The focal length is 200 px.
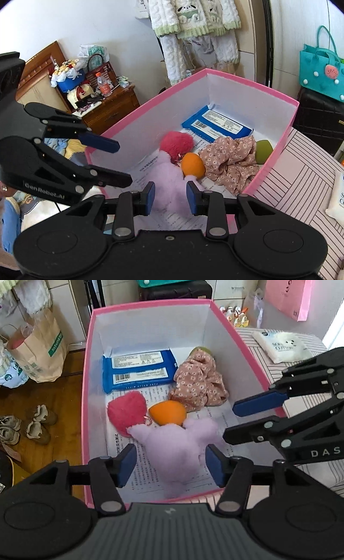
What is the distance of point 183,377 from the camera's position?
10.25 inches

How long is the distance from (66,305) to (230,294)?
1049 millimetres

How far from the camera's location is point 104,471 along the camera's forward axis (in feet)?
0.306

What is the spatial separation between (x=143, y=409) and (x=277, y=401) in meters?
0.173

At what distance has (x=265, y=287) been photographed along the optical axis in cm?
98.4

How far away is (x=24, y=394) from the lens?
1.059m

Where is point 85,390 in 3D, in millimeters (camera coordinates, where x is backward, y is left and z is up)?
(-195, 90, 30)

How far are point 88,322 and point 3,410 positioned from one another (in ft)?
2.782

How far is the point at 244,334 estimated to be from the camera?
1.379 ft

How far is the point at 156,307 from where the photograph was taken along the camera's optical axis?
0.289m

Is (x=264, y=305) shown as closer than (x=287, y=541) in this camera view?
No

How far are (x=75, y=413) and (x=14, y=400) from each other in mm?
515

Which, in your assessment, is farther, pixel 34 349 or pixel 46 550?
pixel 34 349

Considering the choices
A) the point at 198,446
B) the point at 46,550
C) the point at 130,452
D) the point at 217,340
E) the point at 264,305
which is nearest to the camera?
the point at 46,550

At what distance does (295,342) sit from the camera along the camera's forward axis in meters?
0.393

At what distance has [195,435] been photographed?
250mm

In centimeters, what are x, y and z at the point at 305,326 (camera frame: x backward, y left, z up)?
(-81.3, -72.5, 47.8)

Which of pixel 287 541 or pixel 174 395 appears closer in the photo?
pixel 287 541

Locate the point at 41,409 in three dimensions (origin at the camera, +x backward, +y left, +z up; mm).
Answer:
(-976, 749, 48)

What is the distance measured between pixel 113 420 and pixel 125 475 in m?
0.155

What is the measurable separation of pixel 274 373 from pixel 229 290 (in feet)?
3.378

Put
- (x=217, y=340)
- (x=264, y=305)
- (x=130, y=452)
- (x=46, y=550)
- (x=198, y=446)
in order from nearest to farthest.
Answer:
(x=46, y=550) < (x=130, y=452) < (x=198, y=446) < (x=217, y=340) < (x=264, y=305)

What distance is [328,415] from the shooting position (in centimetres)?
10.6
